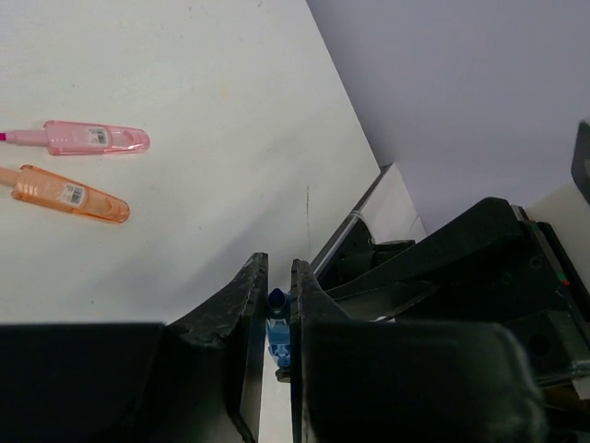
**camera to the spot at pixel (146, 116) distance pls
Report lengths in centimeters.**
35.1cm

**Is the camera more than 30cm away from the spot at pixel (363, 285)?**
No

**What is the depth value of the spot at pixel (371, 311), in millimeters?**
194mm

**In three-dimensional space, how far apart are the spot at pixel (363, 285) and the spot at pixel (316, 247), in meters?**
0.343m

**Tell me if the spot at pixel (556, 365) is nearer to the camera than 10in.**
Yes

